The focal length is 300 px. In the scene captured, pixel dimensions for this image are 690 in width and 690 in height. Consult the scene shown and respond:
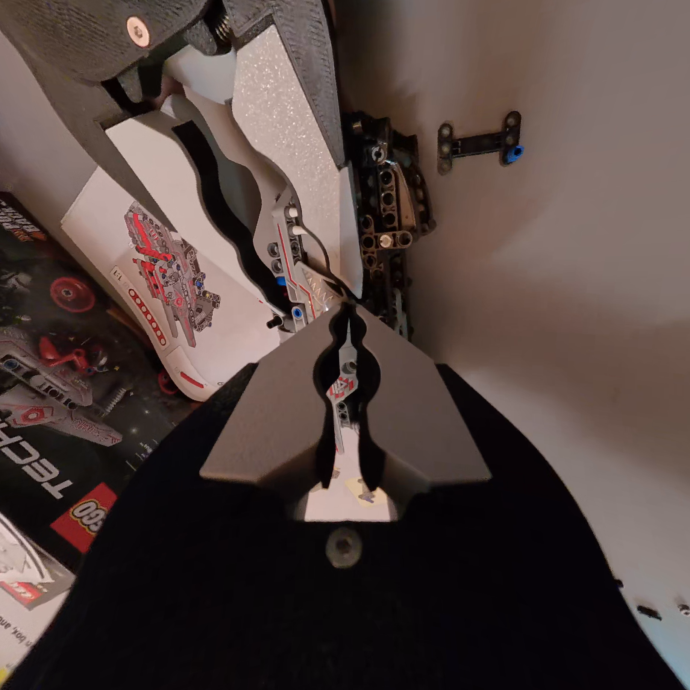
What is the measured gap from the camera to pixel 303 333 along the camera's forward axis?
0.367 feet

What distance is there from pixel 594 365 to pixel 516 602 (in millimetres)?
203

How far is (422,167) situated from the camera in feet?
0.567

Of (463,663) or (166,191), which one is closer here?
(463,663)

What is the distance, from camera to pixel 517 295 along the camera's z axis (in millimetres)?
188

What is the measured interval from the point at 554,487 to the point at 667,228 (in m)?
0.182

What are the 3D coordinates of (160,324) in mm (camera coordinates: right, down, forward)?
(-156, -18, 257)

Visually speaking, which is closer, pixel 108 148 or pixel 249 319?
pixel 108 148

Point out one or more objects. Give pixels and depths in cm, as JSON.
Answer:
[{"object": "blue pin", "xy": [515, 154], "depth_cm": 14.7}, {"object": "black chassis", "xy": [388, 205], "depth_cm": 14.0}]

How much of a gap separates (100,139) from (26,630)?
341 millimetres

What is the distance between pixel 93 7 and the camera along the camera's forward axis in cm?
8.1

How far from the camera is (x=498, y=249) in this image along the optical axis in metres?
0.180

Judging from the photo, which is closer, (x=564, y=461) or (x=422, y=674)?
(x=422, y=674)

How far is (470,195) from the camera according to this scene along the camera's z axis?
0.566 ft

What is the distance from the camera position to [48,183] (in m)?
0.235

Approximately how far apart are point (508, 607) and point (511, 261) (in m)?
0.181

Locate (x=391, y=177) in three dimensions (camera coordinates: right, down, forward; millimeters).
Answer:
(21, -77, 136)

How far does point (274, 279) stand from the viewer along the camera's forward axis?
0.160 metres
